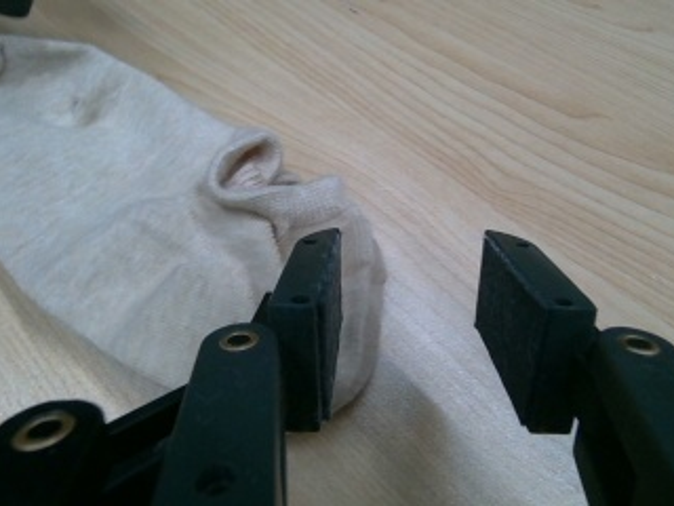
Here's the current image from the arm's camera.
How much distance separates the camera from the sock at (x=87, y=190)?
5.9 inches

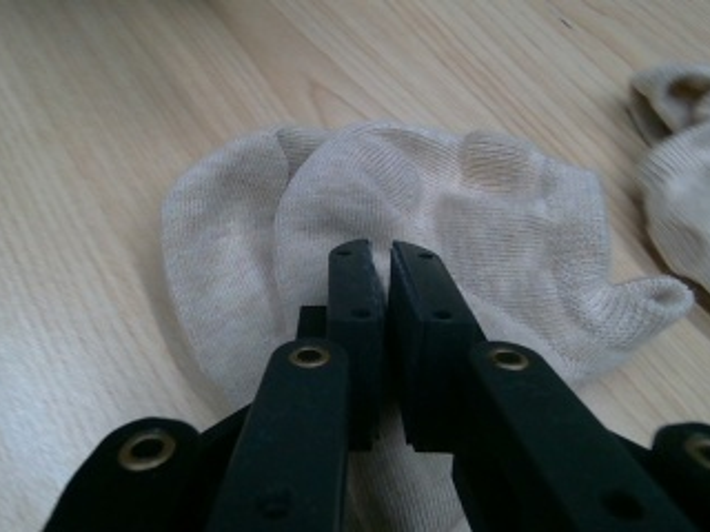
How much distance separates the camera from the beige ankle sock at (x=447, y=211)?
4.2 inches

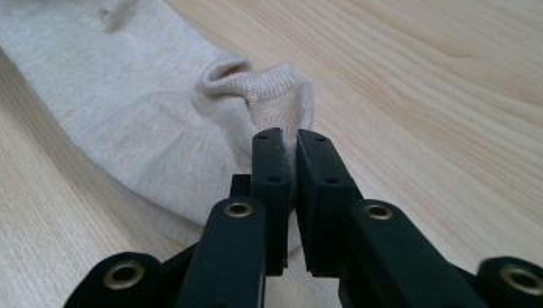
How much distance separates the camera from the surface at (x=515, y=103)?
7.6 inches

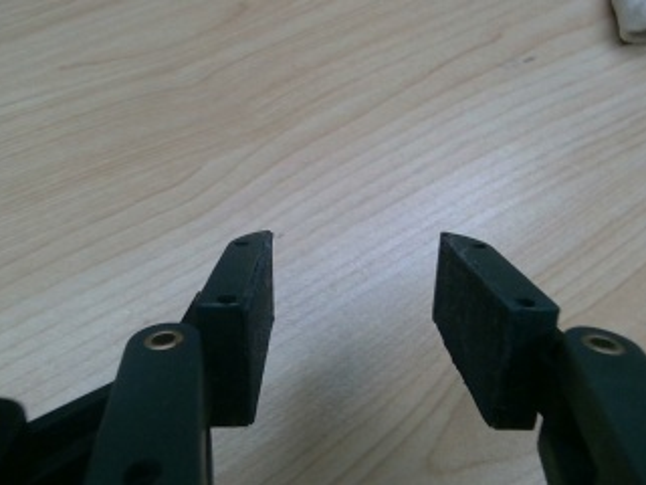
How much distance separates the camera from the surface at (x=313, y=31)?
8.5 inches

